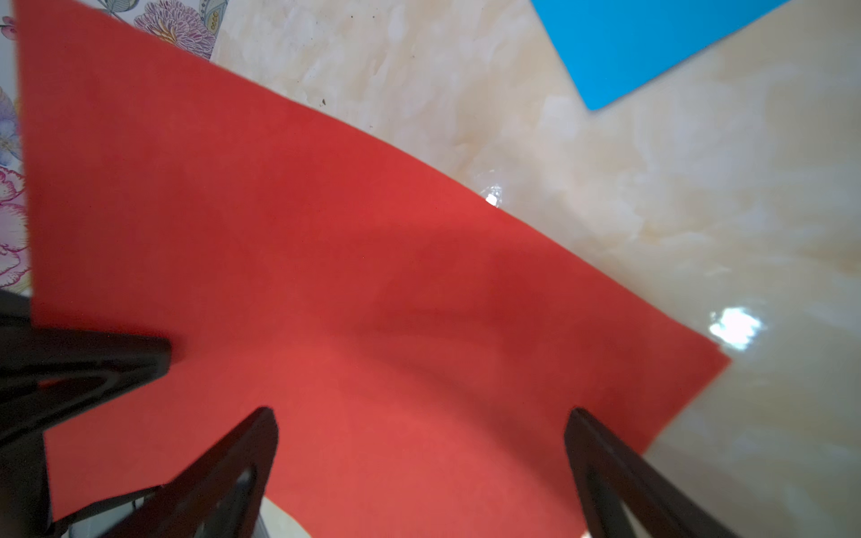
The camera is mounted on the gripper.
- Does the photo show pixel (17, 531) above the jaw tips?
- No.
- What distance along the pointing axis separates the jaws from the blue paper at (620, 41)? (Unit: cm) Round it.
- The forward offset of the blue paper at (620, 41) from the gripper's fingertips along the gripper's axis is 7 centimetres.
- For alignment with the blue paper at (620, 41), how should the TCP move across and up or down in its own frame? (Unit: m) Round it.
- The alignment correction needed for the blue paper at (620, 41) in gripper coordinates is 0.07 metres to the right and 0.11 metres up.
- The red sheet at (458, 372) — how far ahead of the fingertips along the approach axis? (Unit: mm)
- Measured along the approach axis, the fingertips are short of the red sheet at (458, 372) by 33 millimetres.
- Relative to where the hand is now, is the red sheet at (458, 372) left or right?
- With respect to the fingers, the red sheet at (458, 372) is located on the right.
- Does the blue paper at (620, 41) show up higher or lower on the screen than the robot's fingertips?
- In the image, the blue paper at (620, 41) appears higher than the robot's fingertips.
